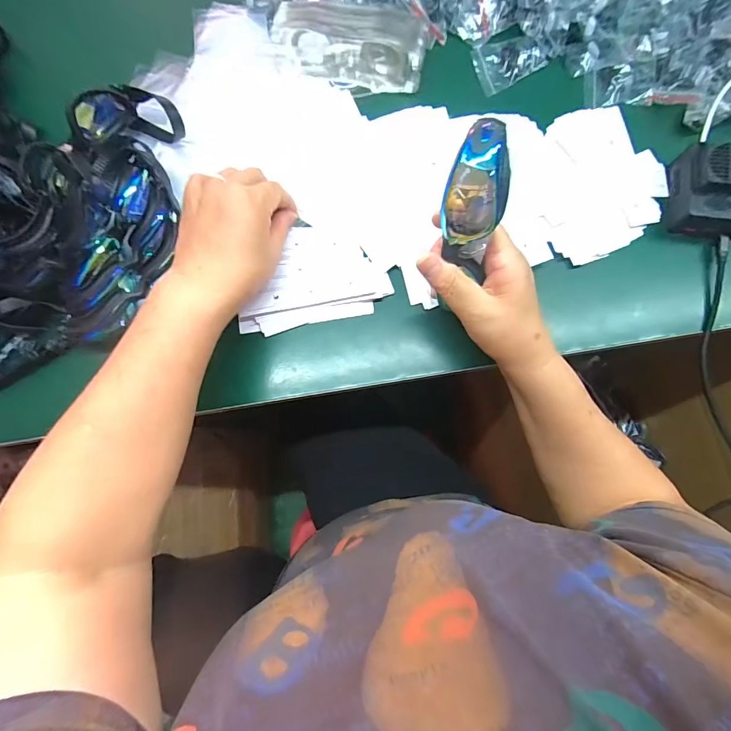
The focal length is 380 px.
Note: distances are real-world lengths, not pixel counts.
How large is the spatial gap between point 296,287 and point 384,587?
27.7 centimetres

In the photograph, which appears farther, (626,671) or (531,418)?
(531,418)

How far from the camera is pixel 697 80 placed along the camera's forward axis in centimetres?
37.6

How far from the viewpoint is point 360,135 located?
0.42 m

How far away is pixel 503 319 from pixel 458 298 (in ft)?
0.12

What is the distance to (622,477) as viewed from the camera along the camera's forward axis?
1.049 feet

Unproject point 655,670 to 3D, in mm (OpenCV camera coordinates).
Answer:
(117, 124, 139)

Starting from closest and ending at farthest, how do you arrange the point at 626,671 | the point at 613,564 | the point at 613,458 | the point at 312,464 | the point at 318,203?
the point at 626,671
the point at 613,564
the point at 613,458
the point at 318,203
the point at 312,464

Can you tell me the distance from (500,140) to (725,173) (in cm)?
27.2

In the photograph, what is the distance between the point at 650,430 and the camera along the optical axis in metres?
0.76

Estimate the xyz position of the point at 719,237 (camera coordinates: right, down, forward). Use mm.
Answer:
(345, -123, 354)

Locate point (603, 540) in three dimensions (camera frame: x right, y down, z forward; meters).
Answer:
(0.141, 0.103, 0.209)

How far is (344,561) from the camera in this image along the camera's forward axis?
0.957 feet

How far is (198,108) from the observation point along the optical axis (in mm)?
441

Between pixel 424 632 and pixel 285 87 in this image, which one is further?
pixel 285 87

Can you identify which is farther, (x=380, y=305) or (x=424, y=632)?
(x=380, y=305)

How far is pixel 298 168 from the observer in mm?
421

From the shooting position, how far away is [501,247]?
27.9cm

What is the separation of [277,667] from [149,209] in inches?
15.78

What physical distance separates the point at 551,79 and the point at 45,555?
0.60 metres

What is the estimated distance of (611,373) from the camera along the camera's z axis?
2.726ft

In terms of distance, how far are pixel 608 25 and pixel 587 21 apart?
3.7 cm

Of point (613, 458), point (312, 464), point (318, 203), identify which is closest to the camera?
point (613, 458)
